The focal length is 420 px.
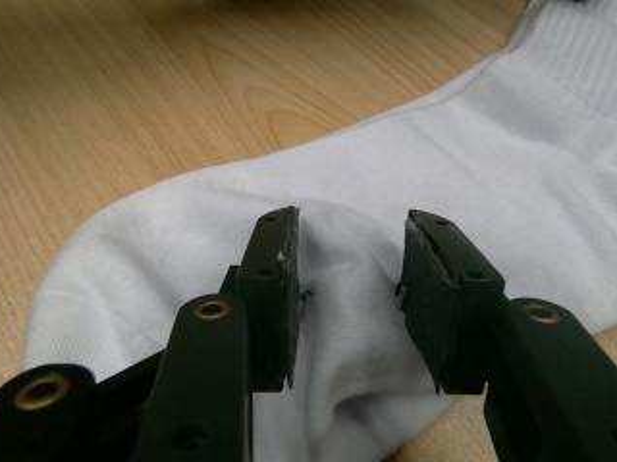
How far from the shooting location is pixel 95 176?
0.132 meters

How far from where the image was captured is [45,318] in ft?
0.301

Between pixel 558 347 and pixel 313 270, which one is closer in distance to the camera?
pixel 558 347

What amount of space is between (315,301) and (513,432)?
1.88 inches

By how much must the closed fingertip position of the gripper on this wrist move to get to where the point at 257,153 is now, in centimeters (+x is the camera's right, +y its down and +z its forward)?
(-2.8, -3.2, 2.4)

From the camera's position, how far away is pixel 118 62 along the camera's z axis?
15.9cm

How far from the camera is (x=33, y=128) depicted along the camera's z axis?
0.143 meters

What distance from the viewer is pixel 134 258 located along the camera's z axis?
9.9 cm

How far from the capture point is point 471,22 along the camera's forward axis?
171 millimetres

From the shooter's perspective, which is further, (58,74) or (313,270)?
(58,74)

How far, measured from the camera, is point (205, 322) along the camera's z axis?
6.6 cm

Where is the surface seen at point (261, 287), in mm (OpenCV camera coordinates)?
(-8, 10, 71)

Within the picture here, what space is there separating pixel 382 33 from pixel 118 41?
0.343ft

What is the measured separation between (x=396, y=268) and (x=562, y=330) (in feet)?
0.138

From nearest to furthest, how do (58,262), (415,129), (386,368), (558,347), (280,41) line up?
(558,347)
(386,368)
(58,262)
(415,129)
(280,41)

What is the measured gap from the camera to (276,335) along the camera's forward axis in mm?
73

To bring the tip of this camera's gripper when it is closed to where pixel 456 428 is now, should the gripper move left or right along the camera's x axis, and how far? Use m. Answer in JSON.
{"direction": "right", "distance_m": 0.021}

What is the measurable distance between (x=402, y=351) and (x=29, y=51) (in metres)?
0.175

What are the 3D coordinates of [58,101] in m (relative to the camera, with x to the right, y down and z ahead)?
(-0.088, -0.046, 0.149)

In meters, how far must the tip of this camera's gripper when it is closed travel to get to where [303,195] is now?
0.020

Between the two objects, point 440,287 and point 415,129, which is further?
point 415,129

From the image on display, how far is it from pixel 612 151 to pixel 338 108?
0.088 meters

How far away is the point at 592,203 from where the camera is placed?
4.94 inches

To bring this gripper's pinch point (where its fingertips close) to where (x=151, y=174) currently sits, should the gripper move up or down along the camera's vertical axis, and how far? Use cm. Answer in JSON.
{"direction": "up", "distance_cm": 2.4}

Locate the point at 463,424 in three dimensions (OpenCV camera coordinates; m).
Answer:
(0.035, 0.044, 0.094)

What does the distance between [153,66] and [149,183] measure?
55 millimetres

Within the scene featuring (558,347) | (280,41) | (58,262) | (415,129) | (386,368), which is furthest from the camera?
(280,41)
